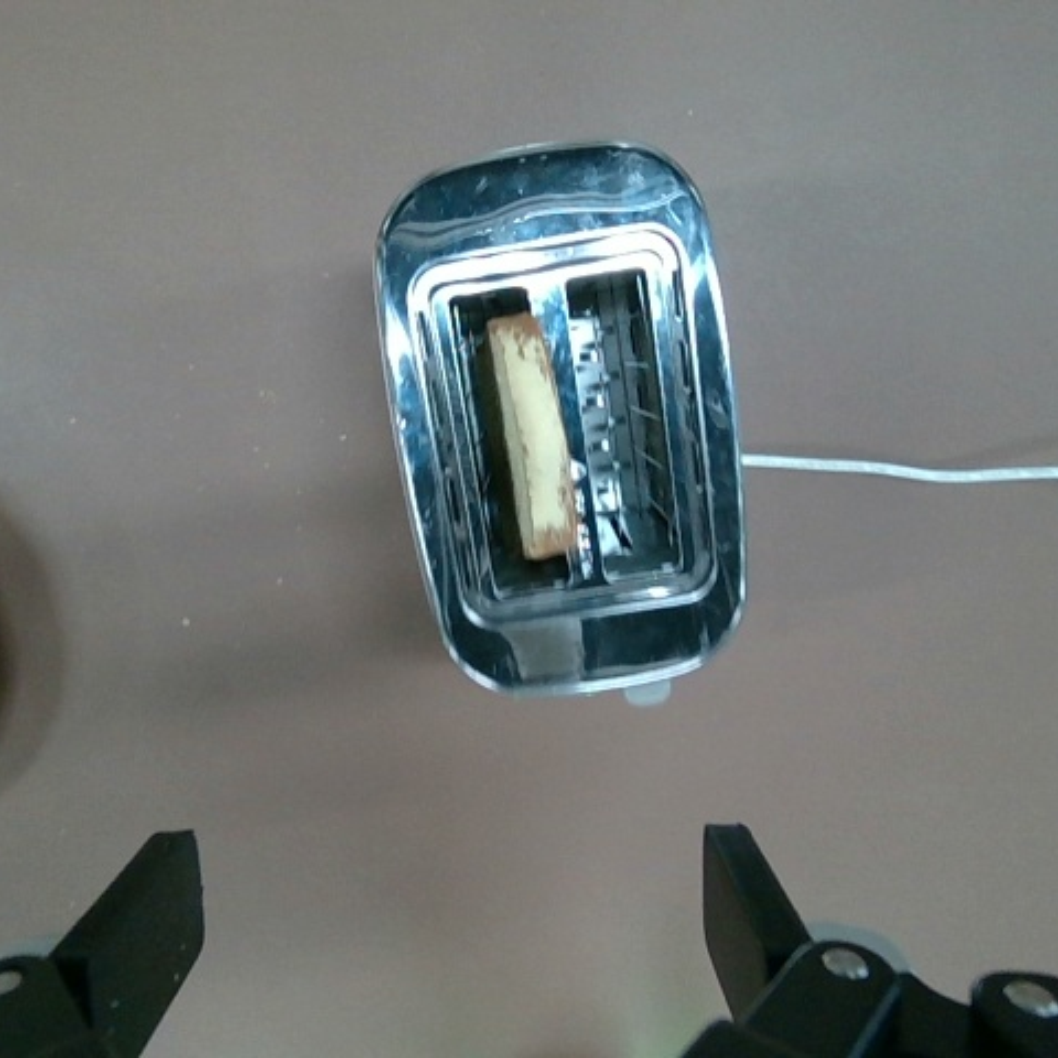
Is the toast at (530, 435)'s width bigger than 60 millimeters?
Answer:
No
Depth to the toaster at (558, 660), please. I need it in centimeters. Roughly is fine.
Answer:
40 centimeters
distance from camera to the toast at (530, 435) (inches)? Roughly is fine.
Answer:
15 inches
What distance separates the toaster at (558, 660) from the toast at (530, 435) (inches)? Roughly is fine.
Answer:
4 inches
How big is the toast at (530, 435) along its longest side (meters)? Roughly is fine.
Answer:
0.11 meters
